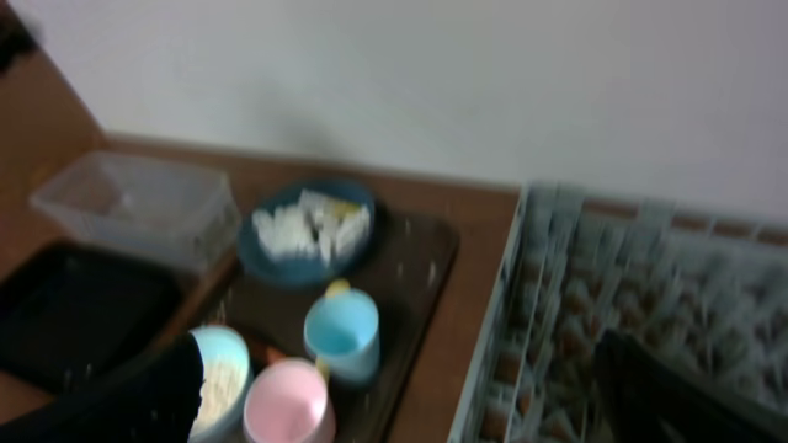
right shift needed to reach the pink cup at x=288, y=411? no
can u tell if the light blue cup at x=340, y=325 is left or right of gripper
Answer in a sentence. In the photo, the light blue cup at x=340, y=325 is found to the left of the gripper.
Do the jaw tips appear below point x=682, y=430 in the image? No.
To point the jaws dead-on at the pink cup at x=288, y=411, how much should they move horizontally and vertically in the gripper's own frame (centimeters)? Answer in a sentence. To line the gripper up with the pink cup at x=288, y=411 in its own frame, it should move 10.7 cm left and 28.1 cm down.
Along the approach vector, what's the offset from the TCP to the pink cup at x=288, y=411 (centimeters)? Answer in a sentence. The approach-axis offset between the TCP and the pink cup at x=288, y=411 is 21.9 cm.
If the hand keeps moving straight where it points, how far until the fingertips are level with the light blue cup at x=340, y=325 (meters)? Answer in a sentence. In the gripper's forward direction, the gap from the tips to the light blue cup at x=340, y=325 measures 0.283 m.
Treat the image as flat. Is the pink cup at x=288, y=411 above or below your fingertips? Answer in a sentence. The pink cup at x=288, y=411 appears below the fingertips in the image.
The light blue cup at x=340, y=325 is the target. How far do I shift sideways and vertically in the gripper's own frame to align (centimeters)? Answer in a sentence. In the gripper frame, pointing the fingers straight at the light blue cup at x=340, y=325 calls for a shift of 5.7 cm left and 22.1 cm down.
